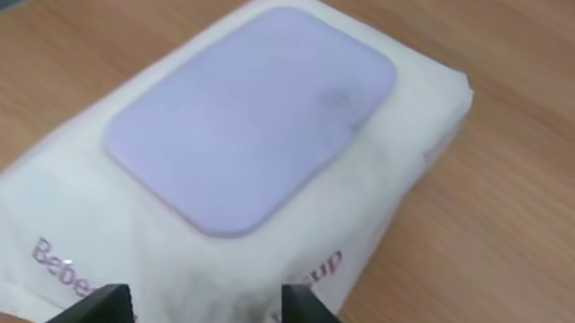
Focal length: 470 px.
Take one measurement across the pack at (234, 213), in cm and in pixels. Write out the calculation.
Physical size ≈ 11.9 cm
Endpoints: (84, 111), (349, 292)
Size in pixels = sqrt((349 - 84)^2 + (292 - 111)^2) = 321 px
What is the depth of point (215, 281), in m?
0.140
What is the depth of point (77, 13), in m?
0.296
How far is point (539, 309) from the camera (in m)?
0.222
